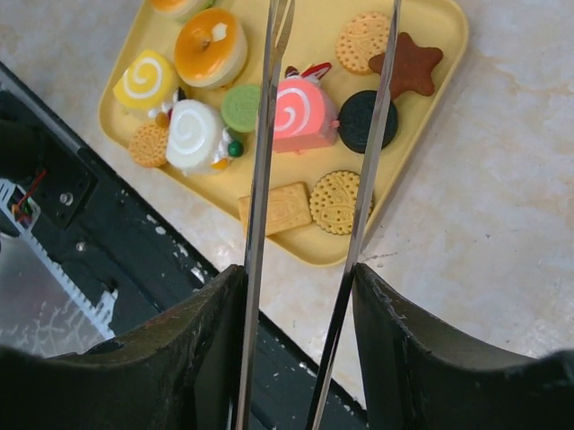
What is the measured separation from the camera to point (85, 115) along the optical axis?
434mm

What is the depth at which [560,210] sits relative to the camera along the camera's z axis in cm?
24.3

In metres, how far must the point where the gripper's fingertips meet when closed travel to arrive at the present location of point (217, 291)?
0.044

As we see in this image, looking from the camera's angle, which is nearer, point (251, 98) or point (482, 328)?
point (482, 328)

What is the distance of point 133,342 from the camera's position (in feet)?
0.253

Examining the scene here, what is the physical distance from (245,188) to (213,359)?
25.3 centimetres

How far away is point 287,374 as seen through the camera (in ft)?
1.028

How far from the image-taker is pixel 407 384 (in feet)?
0.229

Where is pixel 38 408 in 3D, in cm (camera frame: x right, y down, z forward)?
(-2.5, 1.9, 3.9)

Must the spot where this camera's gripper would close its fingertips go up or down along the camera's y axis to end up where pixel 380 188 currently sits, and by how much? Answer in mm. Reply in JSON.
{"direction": "up", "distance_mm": 42}

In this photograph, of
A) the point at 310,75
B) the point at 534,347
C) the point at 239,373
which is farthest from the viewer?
the point at 310,75

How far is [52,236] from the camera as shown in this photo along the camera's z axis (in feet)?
1.418

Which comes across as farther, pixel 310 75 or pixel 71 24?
pixel 71 24

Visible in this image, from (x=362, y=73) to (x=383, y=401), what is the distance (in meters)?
0.258

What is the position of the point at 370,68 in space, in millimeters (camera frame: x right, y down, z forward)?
(62, -107, 281)

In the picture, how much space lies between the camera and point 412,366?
6.8 centimetres

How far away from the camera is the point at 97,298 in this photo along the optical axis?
15.74 inches

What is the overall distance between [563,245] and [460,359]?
0.768 ft

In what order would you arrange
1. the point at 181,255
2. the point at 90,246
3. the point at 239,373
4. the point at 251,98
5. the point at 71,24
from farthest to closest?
the point at 71,24
the point at 90,246
the point at 181,255
the point at 251,98
the point at 239,373

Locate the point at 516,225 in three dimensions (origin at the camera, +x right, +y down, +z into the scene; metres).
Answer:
(0.156, 0.007, 0.253)

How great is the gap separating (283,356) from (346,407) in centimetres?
6.2

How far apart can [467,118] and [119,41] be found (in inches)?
14.21

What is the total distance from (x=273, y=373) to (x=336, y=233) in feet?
0.420

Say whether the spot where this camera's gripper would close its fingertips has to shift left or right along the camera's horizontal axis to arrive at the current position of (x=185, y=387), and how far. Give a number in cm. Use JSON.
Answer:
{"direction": "left", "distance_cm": 2.4}

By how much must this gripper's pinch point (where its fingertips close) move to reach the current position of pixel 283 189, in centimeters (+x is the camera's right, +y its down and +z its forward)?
(-0.7, -4.2, 16.3)

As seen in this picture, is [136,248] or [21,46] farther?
[21,46]

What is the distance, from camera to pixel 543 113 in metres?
0.251
